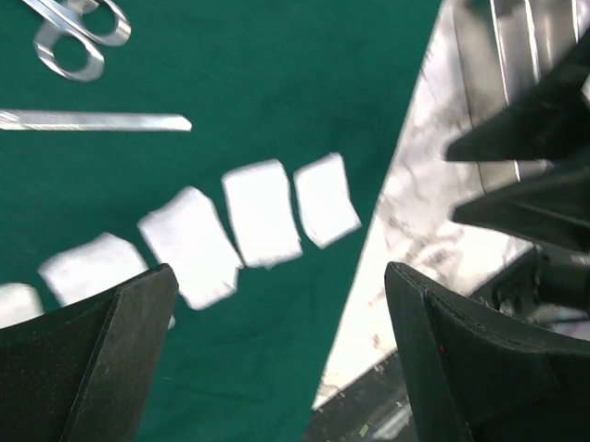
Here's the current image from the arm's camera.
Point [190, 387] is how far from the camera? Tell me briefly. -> The estimated depth of point [190, 387] from the camera is 25.2 cm.
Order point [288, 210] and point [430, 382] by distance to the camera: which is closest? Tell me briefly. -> Of the two, point [288, 210] and point [430, 382], the one nearest the camera is point [430, 382].
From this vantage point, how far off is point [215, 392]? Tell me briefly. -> In this image, the depth of point [215, 392] is roughly 26.3 cm.
